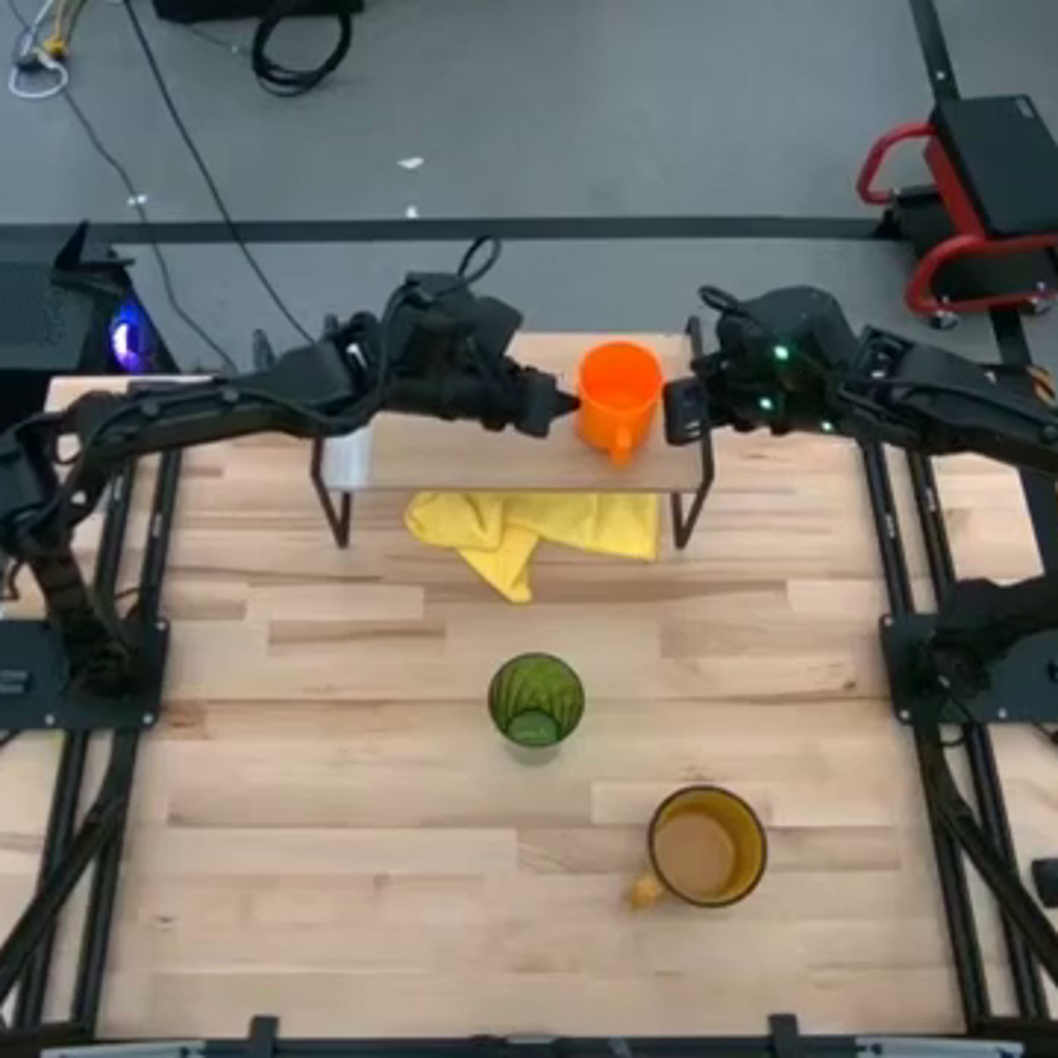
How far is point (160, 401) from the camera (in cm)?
71.5
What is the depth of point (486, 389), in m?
0.84
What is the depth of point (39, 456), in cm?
71.7
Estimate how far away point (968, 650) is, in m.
0.91
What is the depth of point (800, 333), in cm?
69.9
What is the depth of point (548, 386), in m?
0.80
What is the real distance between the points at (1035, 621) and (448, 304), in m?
0.60
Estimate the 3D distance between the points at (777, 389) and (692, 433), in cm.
7.9
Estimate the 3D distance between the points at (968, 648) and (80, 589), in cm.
83.3
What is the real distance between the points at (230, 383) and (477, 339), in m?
0.22
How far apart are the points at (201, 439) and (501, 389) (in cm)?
26.5
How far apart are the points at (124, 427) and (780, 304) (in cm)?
50.5
